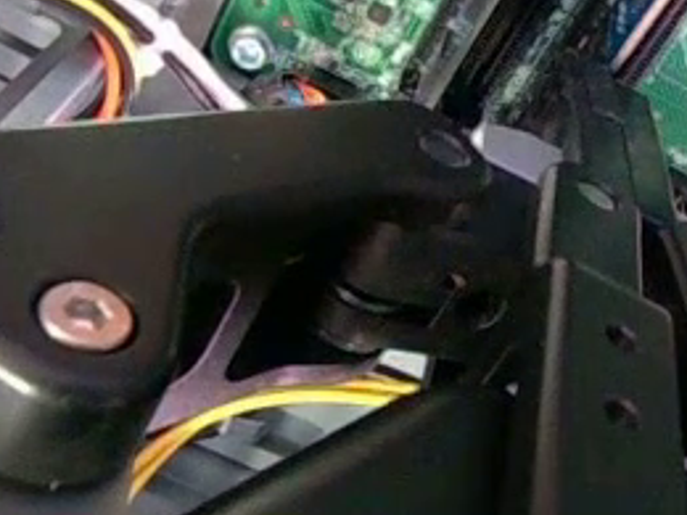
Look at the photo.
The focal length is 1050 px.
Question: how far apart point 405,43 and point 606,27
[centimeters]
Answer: 3.6

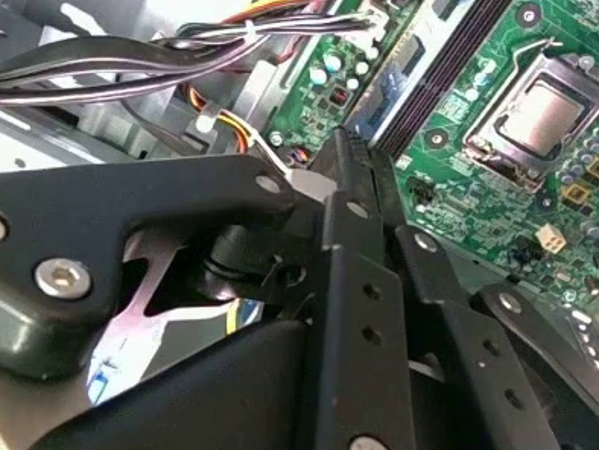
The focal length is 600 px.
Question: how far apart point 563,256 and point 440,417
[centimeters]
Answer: 29.8

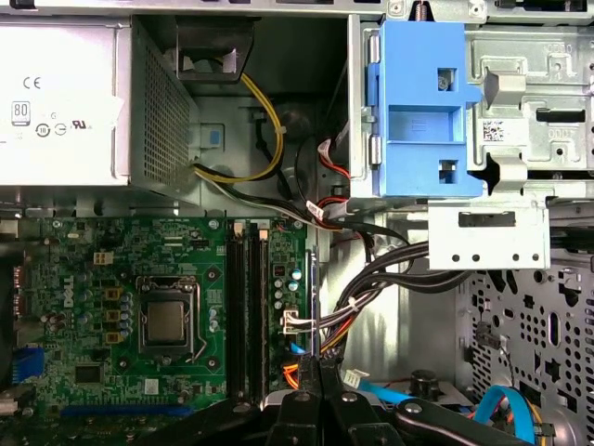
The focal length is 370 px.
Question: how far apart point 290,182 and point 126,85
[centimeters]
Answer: 17.5

